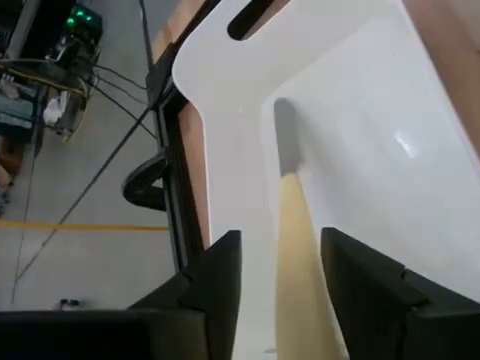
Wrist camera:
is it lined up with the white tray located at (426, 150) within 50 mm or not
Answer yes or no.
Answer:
no
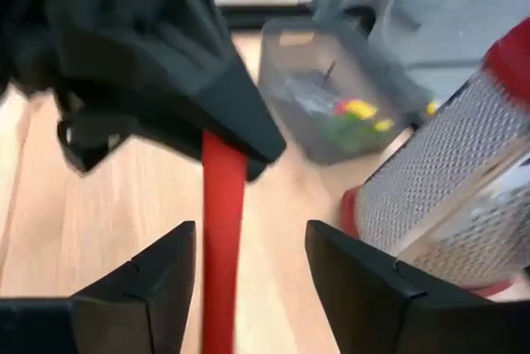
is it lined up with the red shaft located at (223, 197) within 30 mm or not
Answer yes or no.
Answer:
yes
